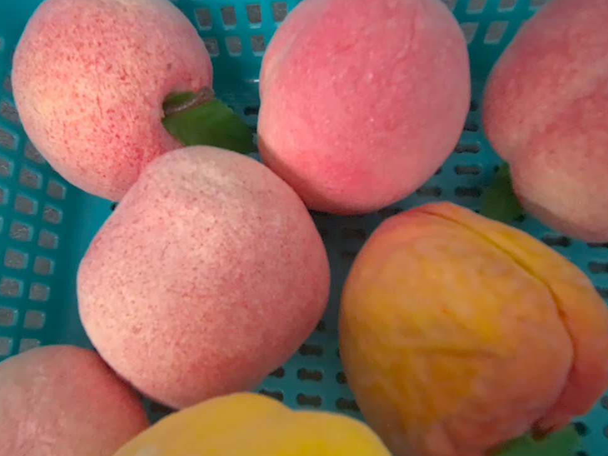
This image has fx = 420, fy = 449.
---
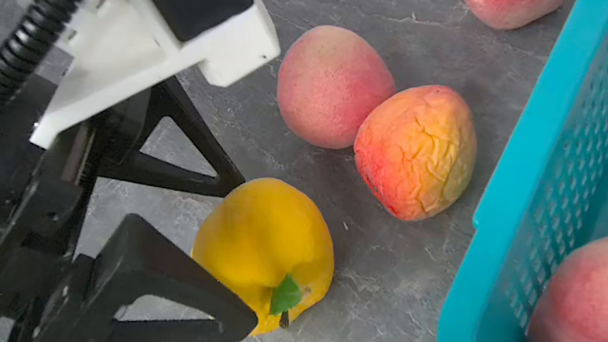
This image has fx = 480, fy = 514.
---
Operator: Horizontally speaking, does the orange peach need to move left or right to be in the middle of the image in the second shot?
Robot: left
